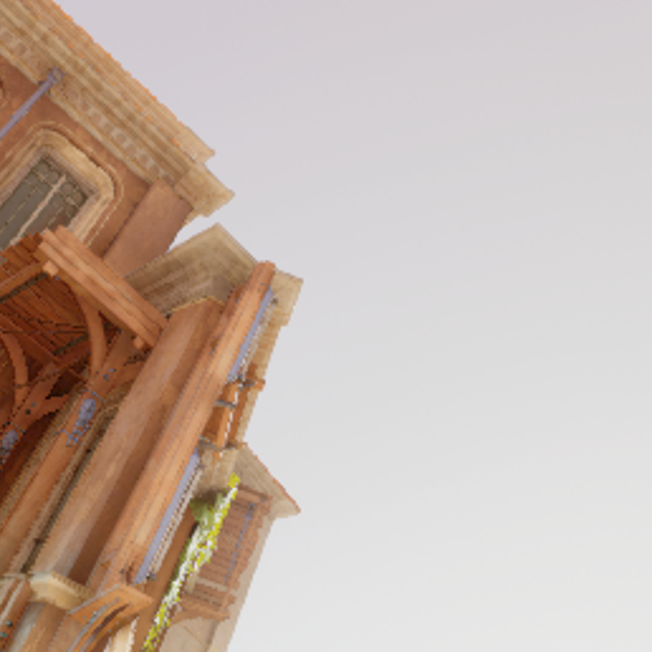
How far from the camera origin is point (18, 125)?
12775 millimetres

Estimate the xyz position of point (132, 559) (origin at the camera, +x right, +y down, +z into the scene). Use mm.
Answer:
(-1730, 2056, 7041)

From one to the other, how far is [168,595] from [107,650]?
6097 millimetres

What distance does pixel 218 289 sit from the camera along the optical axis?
1001 cm

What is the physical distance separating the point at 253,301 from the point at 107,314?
6.64ft

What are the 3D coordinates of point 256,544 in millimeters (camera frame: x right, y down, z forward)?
(-1984, 5891, 21544)

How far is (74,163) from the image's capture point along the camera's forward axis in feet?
44.3

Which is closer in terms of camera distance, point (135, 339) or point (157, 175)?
point (135, 339)

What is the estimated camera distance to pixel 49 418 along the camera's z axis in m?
11.2

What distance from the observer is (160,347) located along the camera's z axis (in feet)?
32.0

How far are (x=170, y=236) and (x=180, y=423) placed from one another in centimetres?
644

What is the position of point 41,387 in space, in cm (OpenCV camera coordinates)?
(-395, 87, 1107)

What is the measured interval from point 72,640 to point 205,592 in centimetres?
1215

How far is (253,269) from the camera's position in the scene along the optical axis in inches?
377

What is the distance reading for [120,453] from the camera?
28.0 feet

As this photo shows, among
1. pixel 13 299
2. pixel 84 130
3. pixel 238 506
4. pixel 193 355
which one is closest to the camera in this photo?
pixel 193 355

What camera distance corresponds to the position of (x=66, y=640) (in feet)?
23.1

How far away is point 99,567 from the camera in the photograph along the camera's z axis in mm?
7471

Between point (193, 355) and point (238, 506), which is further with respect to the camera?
point (238, 506)

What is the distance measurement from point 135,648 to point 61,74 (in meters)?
9.22

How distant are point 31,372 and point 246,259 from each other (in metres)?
3.66

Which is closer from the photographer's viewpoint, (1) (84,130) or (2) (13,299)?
(2) (13,299)

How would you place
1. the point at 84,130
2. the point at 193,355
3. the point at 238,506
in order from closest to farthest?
the point at 193,355
the point at 84,130
the point at 238,506
